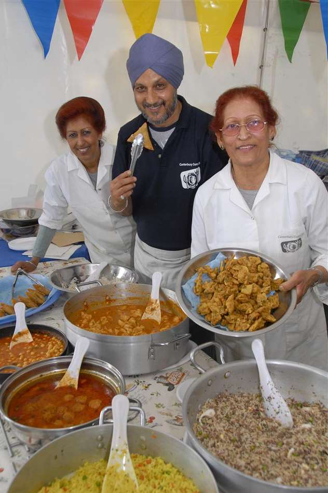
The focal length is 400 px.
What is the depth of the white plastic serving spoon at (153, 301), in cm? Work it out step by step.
Edge pixels: (160, 272), (149, 320)
Real size across the line of sight ≈ 21.8 cm
Apparent size = √((160 - 149)² + (320 - 272)²) = 49 px
Depth = focal length × real size / apparent size = 400 × 21.8 / 49 = 178.0 cm
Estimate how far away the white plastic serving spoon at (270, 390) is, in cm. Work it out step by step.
Edge pixels: (252, 341), (288, 427)
Real size across the line of sight ≈ 29.7 cm
Apparent size = √((288 - 252)² + (427 - 341)²) = 93 px
Depth = focal length × real size / apparent size = 400 × 29.7 / 93 = 127.7 cm
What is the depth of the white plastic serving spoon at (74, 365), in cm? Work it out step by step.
Edge pixels: (86, 337), (63, 387)
Real size across the line of sight ≈ 18.8 cm
Apparent size = √((86 - 63)² + (387 - 337)²) = 55 px
Depth = focal length × real size / apparent size = 400 × 18.8 / 55 = 136.7 cm
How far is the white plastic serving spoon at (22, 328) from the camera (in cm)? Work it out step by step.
Edge pixels: (20, 302), (15, 346)
Real size across the line of sight ≈ 18.8 cm
Apparent size = √((20 - 15)² + (346 - 302)²) = 44 px
Depth = focal length × real size / apparent size = 400 × 18.8 / 44 = 170.9 cm
